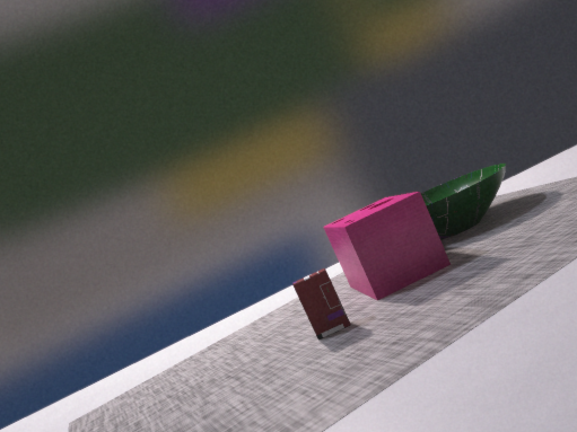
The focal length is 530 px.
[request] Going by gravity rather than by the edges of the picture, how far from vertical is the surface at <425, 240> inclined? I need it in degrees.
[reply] Approx. 0°.
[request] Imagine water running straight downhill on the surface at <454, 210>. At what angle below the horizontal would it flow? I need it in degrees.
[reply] Approx. 49°.
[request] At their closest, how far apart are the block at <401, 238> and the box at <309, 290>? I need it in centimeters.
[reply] Approx. 4.3 cm.
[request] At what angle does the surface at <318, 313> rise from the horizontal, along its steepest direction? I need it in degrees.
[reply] Approx. 90°.
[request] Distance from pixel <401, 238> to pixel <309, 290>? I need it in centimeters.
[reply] Approx. 10.6 cm.
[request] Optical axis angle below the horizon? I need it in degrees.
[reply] Approx. 2°.
